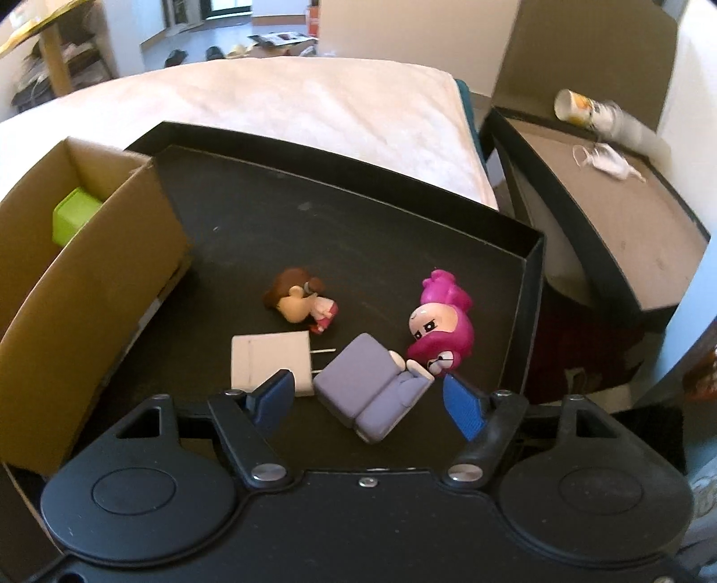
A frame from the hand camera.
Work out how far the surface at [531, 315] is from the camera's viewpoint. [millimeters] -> Roughly 198mm.
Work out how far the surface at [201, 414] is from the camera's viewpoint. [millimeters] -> Roughly 79mm.
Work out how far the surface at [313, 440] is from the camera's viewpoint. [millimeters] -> Roughly 174mm.
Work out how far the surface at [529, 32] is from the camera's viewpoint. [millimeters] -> Roughly 397mm.
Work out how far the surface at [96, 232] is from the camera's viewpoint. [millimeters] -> Roughly 128mm.
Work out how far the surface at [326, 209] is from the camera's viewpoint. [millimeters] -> Roughly 266mm.
